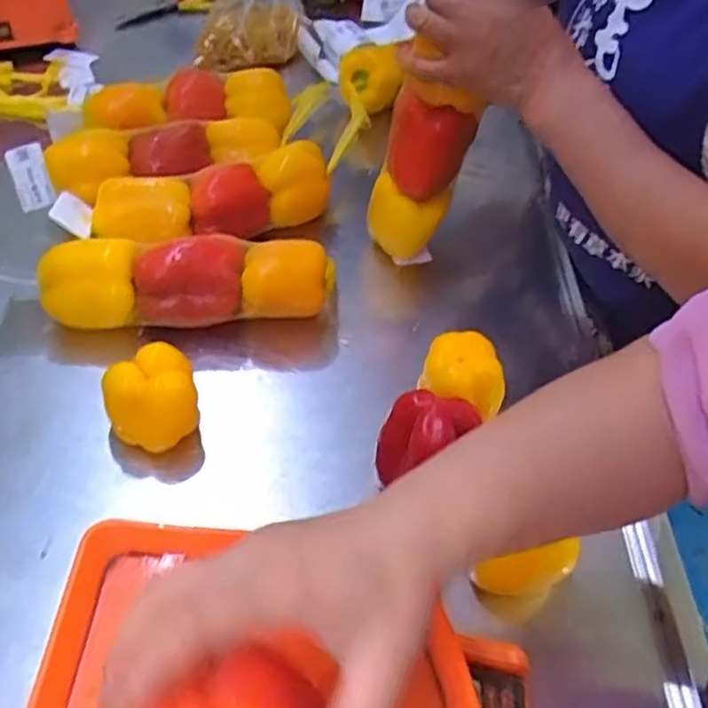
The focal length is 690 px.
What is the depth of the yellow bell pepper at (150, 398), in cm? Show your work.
Opposite edges: (156, 341), (155, 454)
True size ≈ 9.0 cm
Apparent size = √((156 - 155)² + (454 - 341)²) = 113 px
Distance = focal length × true size / apparent size = 690 × 9.0 / 113 = 55.0 cm
